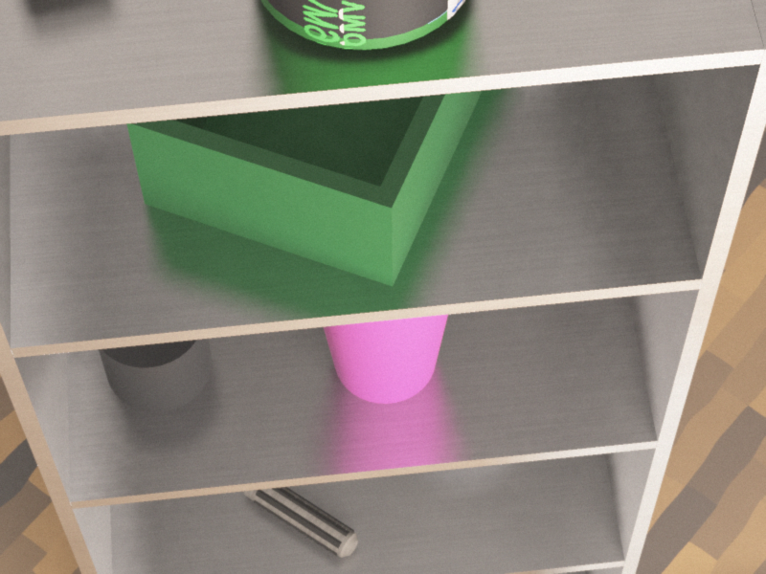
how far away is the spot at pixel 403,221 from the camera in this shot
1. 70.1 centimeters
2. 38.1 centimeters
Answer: 1
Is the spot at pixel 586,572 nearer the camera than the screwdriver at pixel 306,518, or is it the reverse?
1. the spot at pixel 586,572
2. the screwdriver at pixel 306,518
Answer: 2
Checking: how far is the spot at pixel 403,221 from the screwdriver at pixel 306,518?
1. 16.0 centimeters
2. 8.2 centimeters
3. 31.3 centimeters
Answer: 3
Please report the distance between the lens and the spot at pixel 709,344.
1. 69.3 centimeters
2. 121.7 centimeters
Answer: 2
